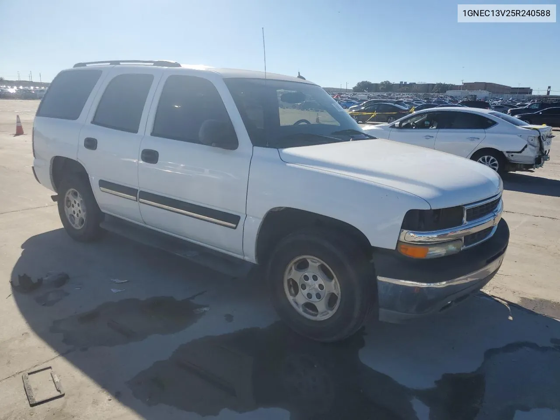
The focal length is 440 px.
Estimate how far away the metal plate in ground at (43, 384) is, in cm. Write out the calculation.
Opposite edges: (24, 391), (59, 380)
Physical size: about 23.4 cm
Size in the image = sqrt((59 - 24)^2 + (391 - 380)^2) = 37 px
Distance = focal length * physical size / size in the image = 440 * 23.4 / 37 = 278.3 cm
